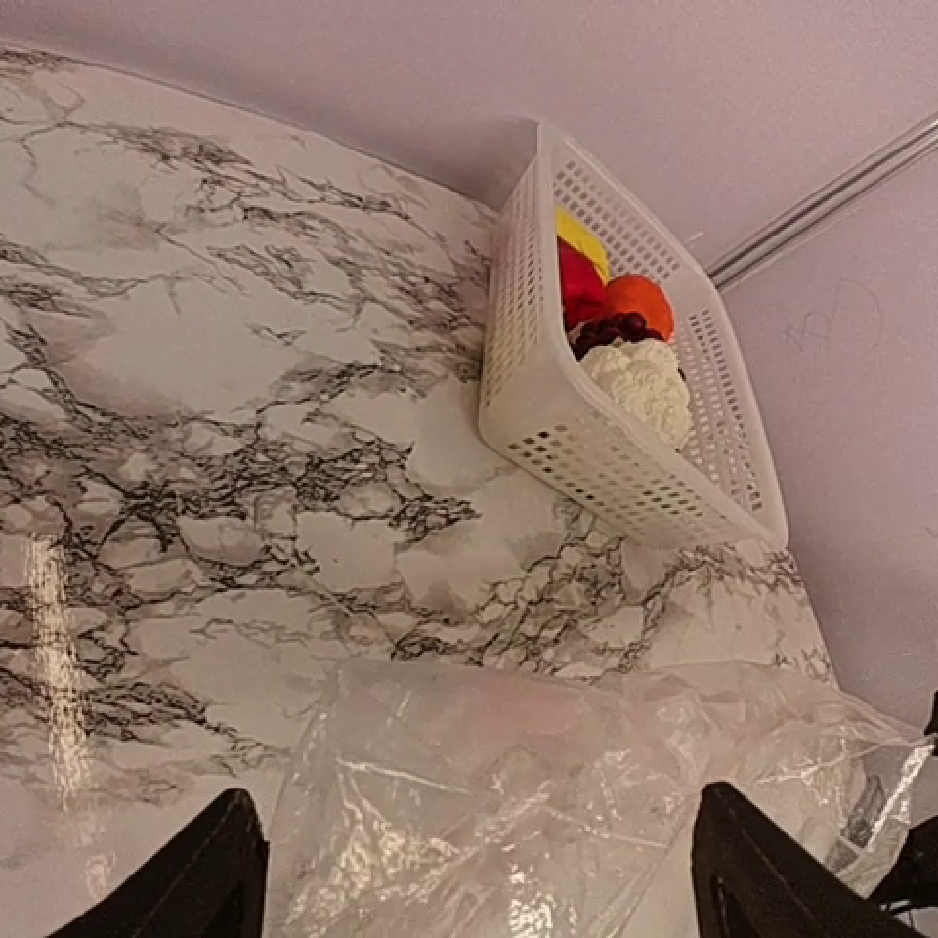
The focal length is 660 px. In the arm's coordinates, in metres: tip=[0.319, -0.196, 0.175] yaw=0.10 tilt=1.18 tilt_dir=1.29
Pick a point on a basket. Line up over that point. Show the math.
Basket: at (708, 493)
Going straight down, the gripper lands at: (166, 833)
Offset right in the image ≈ 0.248 m
Offset up in the image ≈ 0.202 m
Image right, in the arm's axes = (cos(yaw), sin(yaw)) = (cos(0.10), sin(0.10)) = (0.995, 0.100)
Image up, in the arm's axes = (-sin(yaw), cos(yaw)) = (-0.100, 0.995)
Move = offset right * image right + offset up * image up = 0.248 * (0.995, 0.100) + 0.202 * (-0.100, 0.995) = (0.227, 0.226) m
Goal = tip + move = (0.319, -0.196) + (0.227, 0.226) = (0.546, 0.030) m
Distance to move = sqrt(0.227^2 + 0.226^2) = 0.320 m
Lined up before the move (within 0.02 m)? 0.320 >= 0.02, so no
